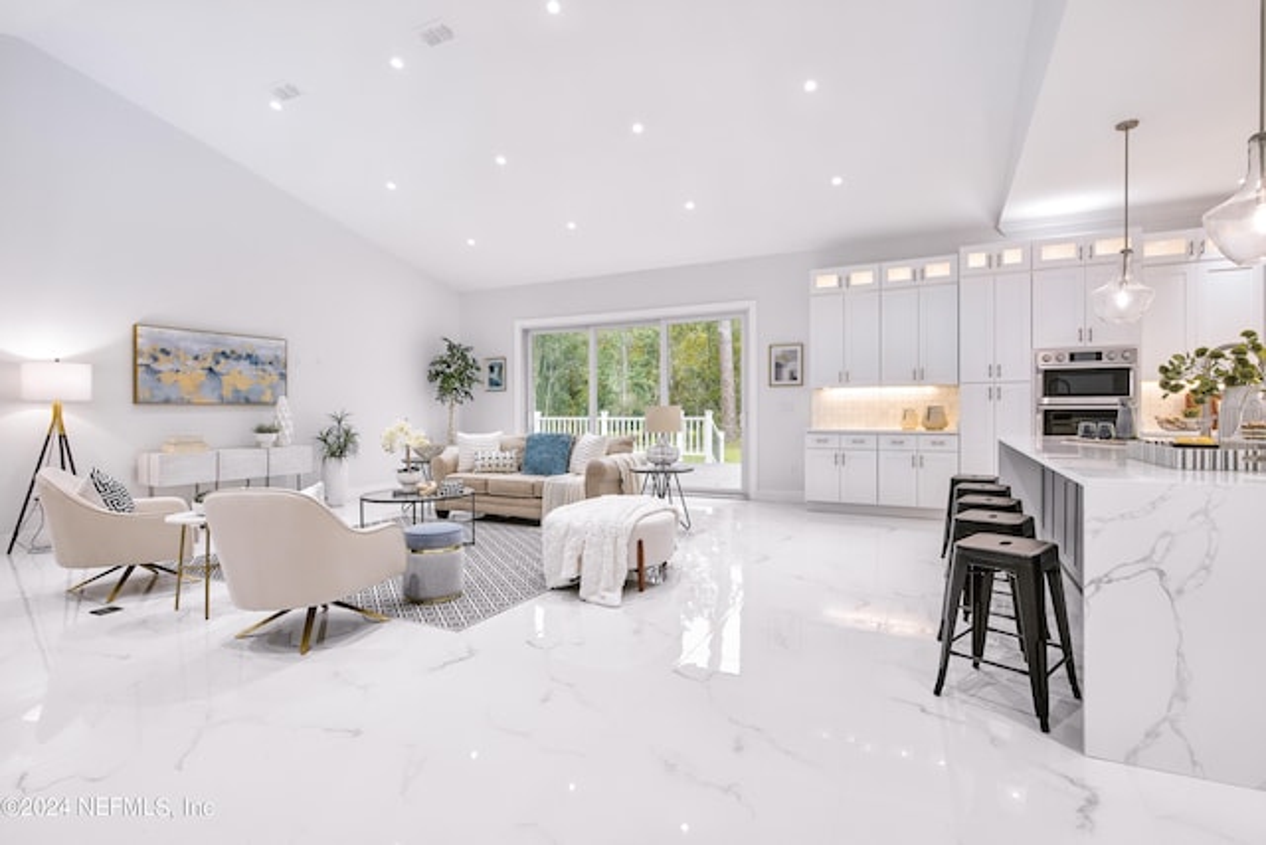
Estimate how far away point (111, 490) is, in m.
4.121
